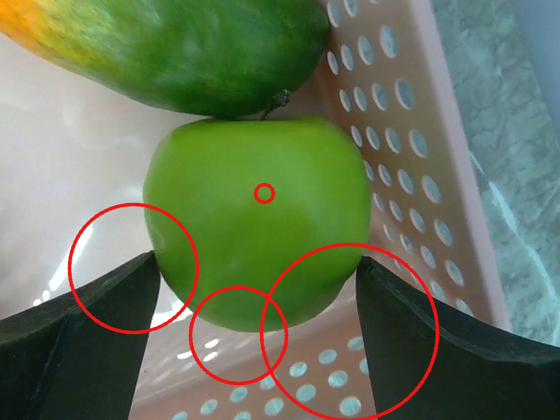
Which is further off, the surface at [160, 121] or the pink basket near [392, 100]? surface at [160, 121]
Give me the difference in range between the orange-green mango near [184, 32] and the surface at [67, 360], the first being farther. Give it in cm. 3.0
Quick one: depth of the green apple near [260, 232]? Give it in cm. 11.6
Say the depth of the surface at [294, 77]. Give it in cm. 13.3
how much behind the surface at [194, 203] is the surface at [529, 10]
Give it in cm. 7.3
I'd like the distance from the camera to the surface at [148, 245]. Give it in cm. 18.4
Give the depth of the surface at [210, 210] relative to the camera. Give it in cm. 11.6
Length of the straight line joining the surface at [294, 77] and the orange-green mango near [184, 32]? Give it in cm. 3.8
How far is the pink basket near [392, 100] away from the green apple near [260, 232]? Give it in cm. 5.8
